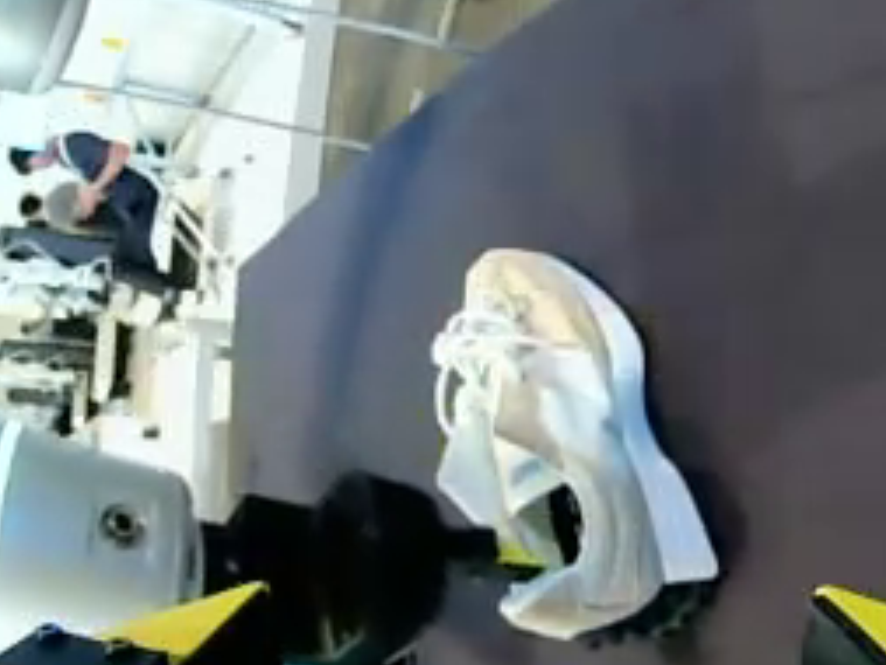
How wide is the sneaker at [537, 393] from the gripper's point of view? Use a full sentence. Width-wise, the sneaker at [537, 393] comes in at 12.9 centimetres.
Compute the depth of the sneaker at [537, 393] in camera coordinates. Use a full sentence. In camera coordinates, the sneaker at [537, 393] has a depth of 41.9 centimetres.
